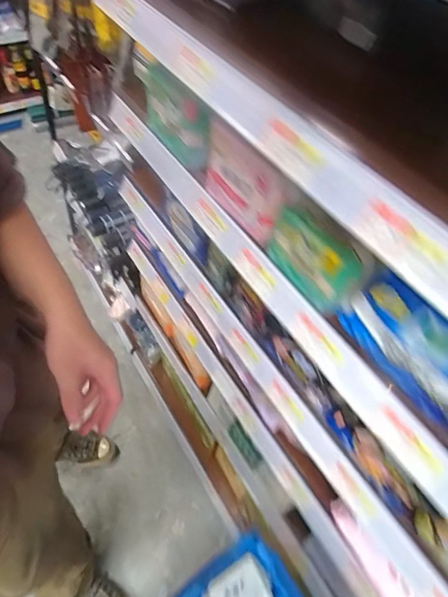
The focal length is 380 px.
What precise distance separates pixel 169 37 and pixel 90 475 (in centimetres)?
139.5

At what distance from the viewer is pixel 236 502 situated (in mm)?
1188

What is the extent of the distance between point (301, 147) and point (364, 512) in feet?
1.486

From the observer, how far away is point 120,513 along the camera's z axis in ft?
4.371

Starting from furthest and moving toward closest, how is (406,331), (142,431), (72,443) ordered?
(142,431) > (72,443) > (406,331)

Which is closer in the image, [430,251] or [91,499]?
[430,251]

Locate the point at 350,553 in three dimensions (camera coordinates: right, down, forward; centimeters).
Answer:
(19.2, 38.6, 62.9)

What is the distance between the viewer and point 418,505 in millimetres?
438

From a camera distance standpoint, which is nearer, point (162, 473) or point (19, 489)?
point (19, 489)

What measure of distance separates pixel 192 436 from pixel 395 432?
1.000m

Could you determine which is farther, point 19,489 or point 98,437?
point 98,437

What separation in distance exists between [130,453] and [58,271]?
1.180m

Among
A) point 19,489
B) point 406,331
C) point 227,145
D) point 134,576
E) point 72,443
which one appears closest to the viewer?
point 406,331

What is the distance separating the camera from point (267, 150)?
0.323m

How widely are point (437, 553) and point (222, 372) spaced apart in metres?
0.431

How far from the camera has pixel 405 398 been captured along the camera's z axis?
363 mm

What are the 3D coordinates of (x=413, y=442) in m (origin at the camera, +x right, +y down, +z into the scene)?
(0.172, 0.128, 0.365)

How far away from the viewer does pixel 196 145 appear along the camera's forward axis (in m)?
0.483

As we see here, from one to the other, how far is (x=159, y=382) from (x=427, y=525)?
104.3cm

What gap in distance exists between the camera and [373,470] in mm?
477

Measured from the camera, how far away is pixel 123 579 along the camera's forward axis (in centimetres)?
122.2

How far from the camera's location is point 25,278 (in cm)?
42.5

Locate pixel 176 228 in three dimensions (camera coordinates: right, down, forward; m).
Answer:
(-0.086, -0.128, 0.664)
